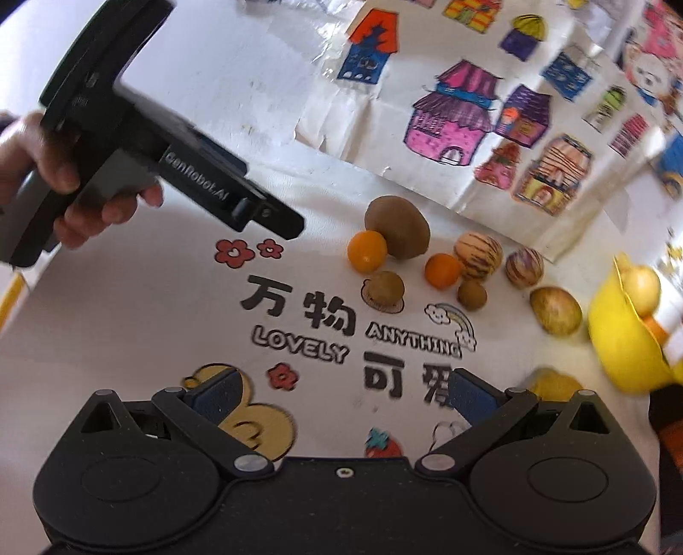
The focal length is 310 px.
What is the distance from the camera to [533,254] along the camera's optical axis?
32.7 centimetres

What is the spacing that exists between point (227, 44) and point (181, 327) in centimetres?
26.3

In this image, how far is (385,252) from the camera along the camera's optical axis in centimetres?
26.0

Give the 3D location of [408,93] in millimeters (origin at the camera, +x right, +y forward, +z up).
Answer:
(59, 250, 187)

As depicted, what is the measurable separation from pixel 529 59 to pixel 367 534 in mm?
339

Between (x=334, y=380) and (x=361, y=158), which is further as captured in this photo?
(x=361, y=158)

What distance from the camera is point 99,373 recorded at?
0.480 feet

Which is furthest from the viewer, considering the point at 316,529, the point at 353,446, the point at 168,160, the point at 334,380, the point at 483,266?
the point at 483,266

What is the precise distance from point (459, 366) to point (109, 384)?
253 millimetres

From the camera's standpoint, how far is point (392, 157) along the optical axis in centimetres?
29.5

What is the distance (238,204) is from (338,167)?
0.690 ft

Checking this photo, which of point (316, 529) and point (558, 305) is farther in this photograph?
point (558, 305)

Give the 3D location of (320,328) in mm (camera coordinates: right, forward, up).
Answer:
(-17, 225, -23)

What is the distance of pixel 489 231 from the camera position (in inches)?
14.18

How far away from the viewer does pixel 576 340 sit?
334mm

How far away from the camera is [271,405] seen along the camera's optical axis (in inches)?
7.06

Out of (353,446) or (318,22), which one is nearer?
(353,446)

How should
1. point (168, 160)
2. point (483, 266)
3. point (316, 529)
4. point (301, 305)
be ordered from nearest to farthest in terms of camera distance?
point (316, 529), point (168, 160), point (301, 305), point (483, 266)

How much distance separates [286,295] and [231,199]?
4.15 inches

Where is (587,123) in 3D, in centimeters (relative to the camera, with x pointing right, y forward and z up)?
(25.8, 22.9, 18.3)

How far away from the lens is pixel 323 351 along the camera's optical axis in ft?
0.701

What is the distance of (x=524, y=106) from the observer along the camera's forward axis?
9.09 inches

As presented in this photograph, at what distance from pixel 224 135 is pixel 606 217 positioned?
1.607 feet
